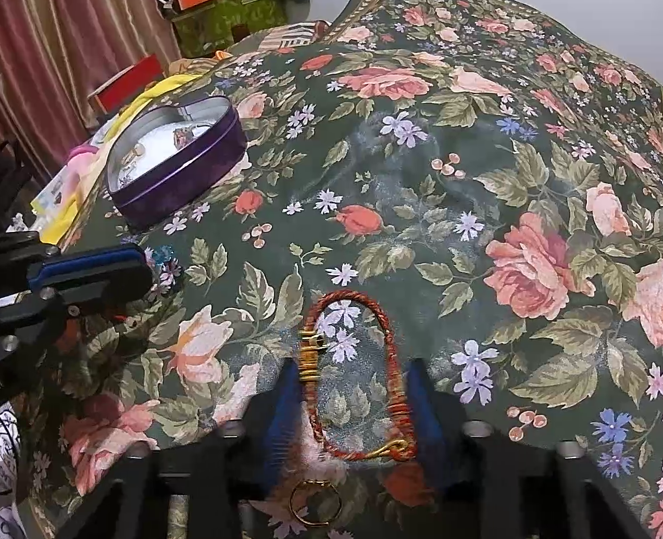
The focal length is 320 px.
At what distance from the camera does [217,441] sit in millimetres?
72

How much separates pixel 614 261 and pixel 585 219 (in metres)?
0.029

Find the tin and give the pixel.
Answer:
(183, 179)

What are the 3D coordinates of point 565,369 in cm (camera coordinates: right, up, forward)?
(8.7, -3.6, 9.2)

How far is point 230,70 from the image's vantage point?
0.935 ft

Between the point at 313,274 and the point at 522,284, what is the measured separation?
0.318 feet

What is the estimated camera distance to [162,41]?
1.228 meters

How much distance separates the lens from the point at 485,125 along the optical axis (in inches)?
6.50

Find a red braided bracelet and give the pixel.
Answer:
[353, 309]

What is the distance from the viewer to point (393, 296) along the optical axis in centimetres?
13.8

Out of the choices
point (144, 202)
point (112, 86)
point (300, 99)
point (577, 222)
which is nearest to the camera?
point (577, 222)

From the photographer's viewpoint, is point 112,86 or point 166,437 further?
point 112,86

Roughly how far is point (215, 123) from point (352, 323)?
0.142 meters

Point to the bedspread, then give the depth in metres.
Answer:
(516, 179), 0.148 metres

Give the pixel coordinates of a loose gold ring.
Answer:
(315, 505)

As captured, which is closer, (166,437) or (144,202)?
(166,437)

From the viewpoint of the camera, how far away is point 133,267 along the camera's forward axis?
0.117m

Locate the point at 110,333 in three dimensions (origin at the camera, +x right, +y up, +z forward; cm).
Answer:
(-11.6, -3.1, 13.6)

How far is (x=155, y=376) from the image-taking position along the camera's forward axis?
12.5 cm

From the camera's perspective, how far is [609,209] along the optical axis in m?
0.127

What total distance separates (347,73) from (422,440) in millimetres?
236
